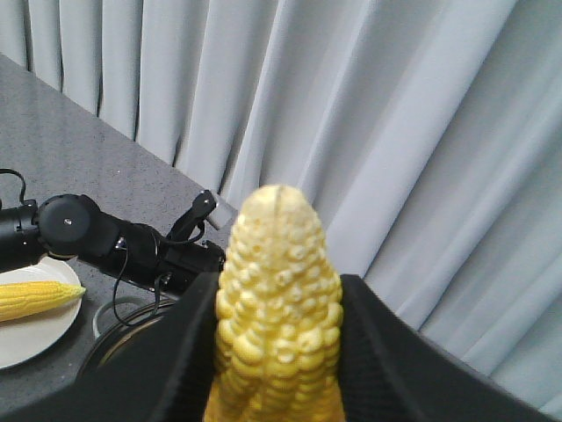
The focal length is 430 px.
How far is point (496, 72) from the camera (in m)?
0.548
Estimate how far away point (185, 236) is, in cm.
45.5
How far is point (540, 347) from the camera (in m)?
0.655
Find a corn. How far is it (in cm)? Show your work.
Position in the image: (279, 312)
Edge pixels: (216, 303), (339, 303)
Size in the image = 339 - 216 = 123 px
Actual size ≈ 3.0 cm
Distance from the camera = focal length × actual size / size in the image = 430 × 3.0 / 123 = 10.5 cm
